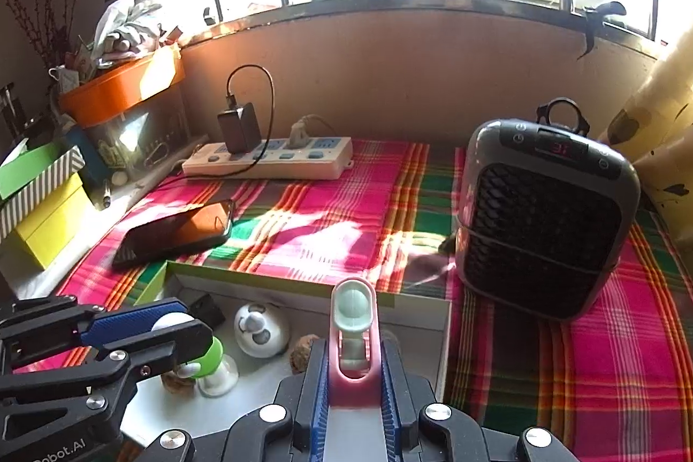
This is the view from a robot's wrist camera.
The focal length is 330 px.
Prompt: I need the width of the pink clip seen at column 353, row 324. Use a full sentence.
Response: The span of the pink clip seen at column 353, row 324 from edge to edge is 1.8 cm.

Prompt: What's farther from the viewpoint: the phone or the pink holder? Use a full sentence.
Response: From the camera's viewpoint, the farther of the phone and the pink holder is the phone.

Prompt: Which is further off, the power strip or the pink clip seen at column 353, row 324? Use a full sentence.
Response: As for the power strip and the pink clip seen at column 353, row 324, the farther away is the power strip.

